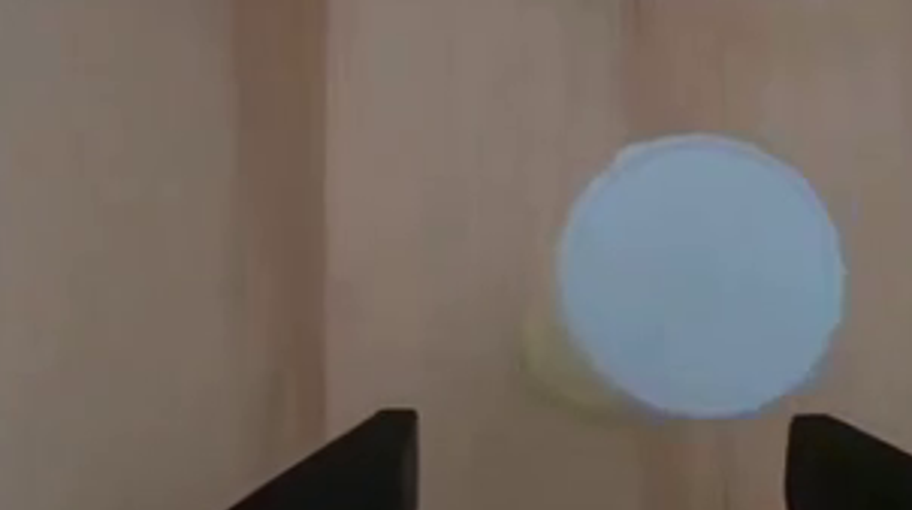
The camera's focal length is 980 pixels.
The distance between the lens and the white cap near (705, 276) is 0.09 metres.
